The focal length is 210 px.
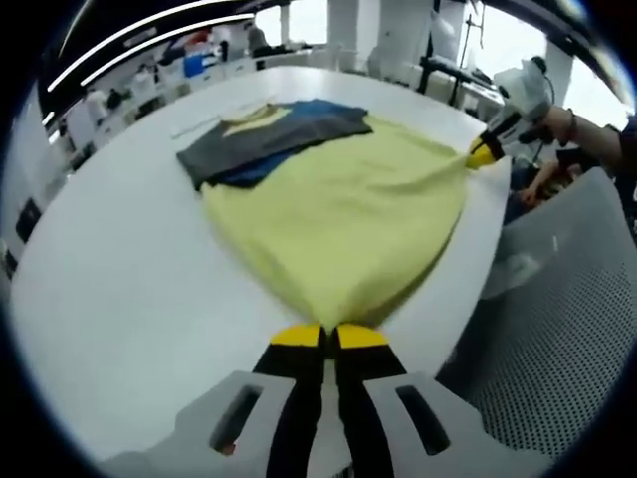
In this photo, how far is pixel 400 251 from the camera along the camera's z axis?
0.160 metres

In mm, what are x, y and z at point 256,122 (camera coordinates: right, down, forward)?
(-129, -205, 336)

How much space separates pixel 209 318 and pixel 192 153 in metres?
0.275

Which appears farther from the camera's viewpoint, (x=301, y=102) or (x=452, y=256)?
(x=301, y=102)

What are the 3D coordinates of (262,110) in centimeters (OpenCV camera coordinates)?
(-13.5, -26.1, 37.5)

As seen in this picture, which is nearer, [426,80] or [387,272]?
[387,272]

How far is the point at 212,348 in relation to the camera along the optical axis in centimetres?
12.1

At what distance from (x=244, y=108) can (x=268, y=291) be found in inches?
18.03

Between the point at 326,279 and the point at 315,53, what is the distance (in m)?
2.747

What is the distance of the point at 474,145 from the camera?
24.9cm

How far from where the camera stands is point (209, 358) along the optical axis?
11.5 centimetres

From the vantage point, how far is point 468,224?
0.198 metres

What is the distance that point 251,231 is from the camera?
0.181 m

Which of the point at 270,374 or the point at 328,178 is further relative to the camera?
the point at 328,178

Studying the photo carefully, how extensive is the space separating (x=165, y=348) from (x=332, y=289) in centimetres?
14.5

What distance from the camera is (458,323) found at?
0.134 meters

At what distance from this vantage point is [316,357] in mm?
76
